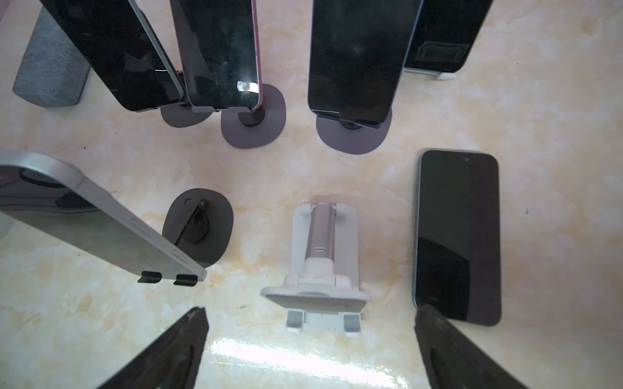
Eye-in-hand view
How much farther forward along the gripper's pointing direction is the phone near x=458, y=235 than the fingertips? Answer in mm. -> Roughly 101 mm
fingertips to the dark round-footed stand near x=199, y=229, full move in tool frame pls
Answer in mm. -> 118 mm left, 51 mm down, 137 mm forward
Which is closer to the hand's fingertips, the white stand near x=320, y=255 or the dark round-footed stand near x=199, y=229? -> The white stand
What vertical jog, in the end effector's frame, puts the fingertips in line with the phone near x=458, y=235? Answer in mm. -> 34 mm down
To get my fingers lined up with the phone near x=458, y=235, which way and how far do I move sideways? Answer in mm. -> 140 mm right
